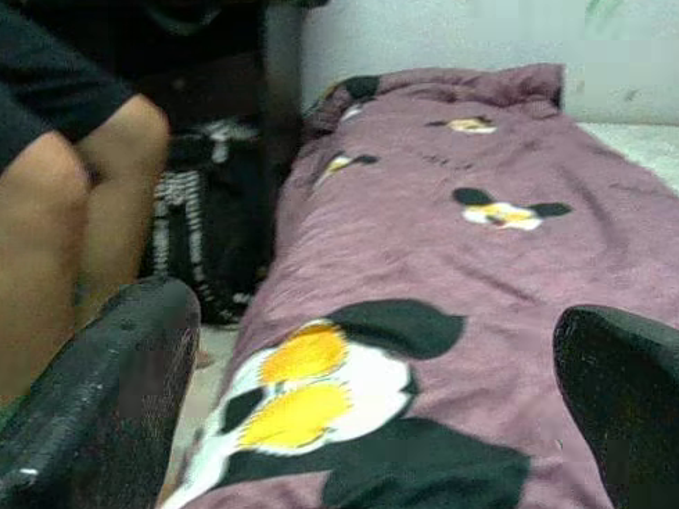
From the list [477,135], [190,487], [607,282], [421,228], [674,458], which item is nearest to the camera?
[674,458]

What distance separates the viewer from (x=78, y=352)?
0.07 m

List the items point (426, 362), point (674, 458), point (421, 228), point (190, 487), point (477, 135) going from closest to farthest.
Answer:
point (674, 458), point (190, 487), point (426, 362), point (421, 228), point (477, 135)

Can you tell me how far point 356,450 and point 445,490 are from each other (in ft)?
0.17

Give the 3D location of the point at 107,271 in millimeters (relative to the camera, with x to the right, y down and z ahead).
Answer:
(-371, 27, 901)

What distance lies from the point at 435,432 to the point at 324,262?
0.850 ft

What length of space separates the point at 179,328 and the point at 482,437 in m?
0.25

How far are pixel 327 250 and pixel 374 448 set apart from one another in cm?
29.8

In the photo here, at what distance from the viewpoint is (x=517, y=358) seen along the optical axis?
374 millimetres

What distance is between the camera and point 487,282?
486mm

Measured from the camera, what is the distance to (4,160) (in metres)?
0.59

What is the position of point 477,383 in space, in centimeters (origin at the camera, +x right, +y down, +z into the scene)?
(8.6, 8.1, 34.8)

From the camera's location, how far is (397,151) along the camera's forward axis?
918mm

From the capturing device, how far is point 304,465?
28.0 cm

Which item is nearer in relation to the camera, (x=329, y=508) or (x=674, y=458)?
(x=674, y=458)

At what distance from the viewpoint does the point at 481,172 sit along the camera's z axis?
0.82 meters

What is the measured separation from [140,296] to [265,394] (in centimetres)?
29.1

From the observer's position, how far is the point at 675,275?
1.580 feet

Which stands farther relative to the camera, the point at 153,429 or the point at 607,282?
the point at 607,282

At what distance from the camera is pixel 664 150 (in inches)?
43.61

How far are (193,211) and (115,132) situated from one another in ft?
1.04

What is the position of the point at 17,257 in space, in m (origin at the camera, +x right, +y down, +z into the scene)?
(-0.343, 0.003, 0.601)

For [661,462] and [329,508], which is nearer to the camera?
[661,462]
